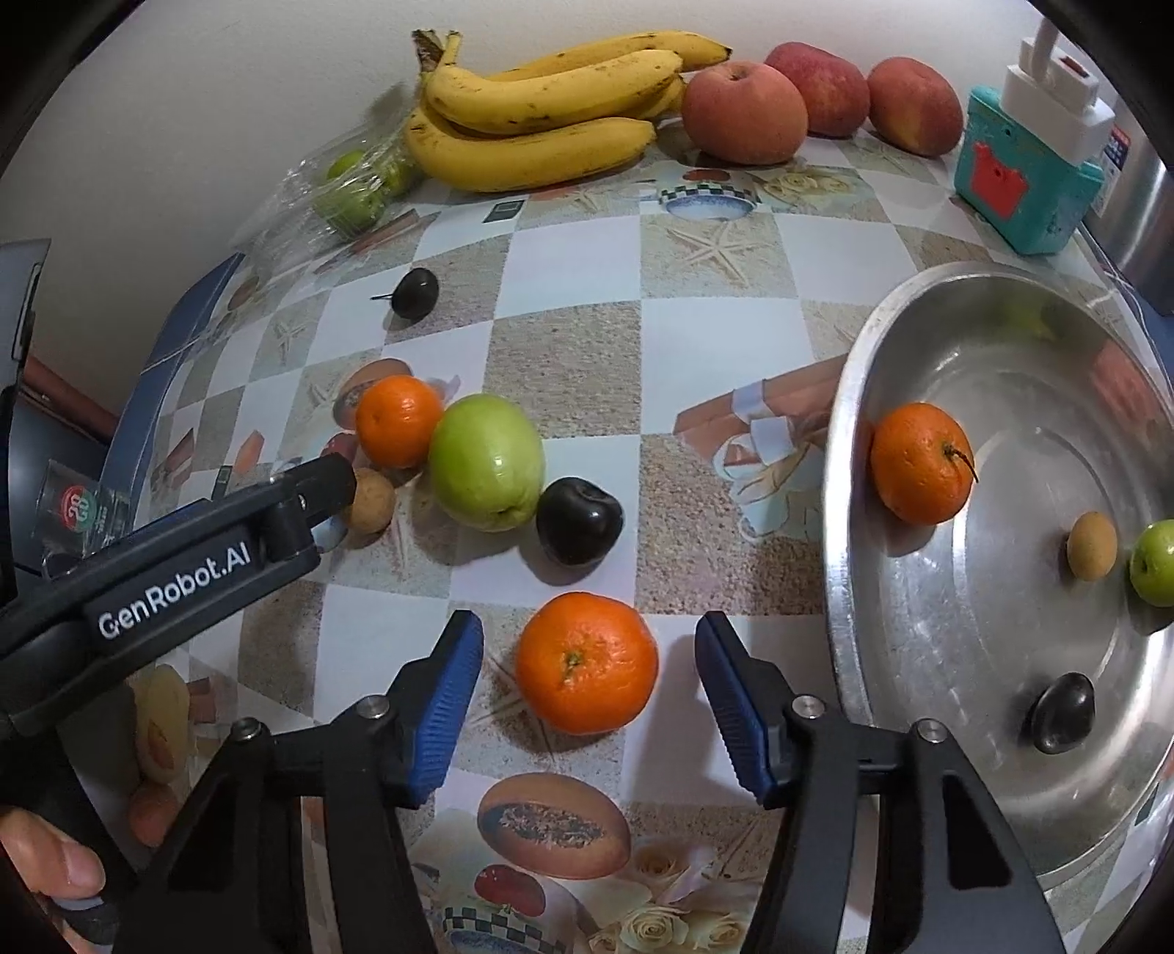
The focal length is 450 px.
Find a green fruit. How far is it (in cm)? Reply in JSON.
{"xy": [486, 461], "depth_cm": 12.6}
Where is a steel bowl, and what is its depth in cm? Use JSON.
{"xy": [955, 621], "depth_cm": 10.4}
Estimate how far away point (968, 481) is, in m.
0.094
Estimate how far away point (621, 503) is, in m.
0.147
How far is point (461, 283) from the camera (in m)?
0.200
